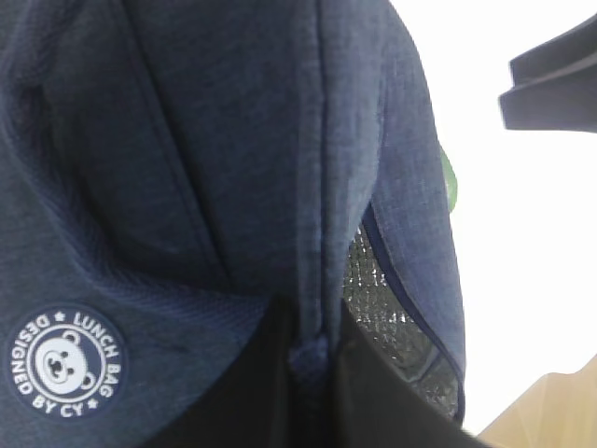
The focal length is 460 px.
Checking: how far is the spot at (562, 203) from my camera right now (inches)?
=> 18 inches.
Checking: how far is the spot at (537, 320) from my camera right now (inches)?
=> 17 inches.
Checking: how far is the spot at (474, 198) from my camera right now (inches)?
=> 16 inches.
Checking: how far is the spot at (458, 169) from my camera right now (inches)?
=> 16 inches.
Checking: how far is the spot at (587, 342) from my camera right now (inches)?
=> 18 inches.
